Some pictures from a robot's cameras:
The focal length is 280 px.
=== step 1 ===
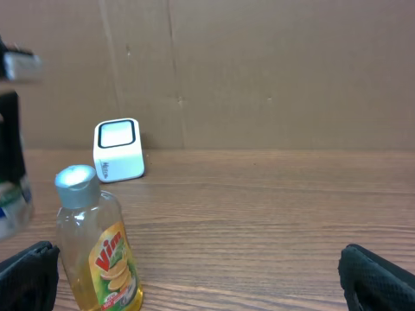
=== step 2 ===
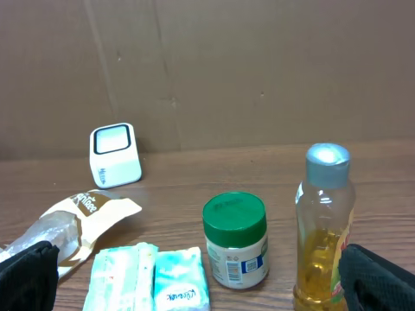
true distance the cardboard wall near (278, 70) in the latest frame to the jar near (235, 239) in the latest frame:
39.1 cm
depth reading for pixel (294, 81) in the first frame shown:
55.6 cm
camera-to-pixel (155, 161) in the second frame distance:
62.5 cm
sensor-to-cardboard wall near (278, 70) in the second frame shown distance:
54.5 cm
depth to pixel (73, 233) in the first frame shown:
22.4 cm
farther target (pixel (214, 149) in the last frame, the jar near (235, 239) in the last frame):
Pixel (214, 149) in the last frame
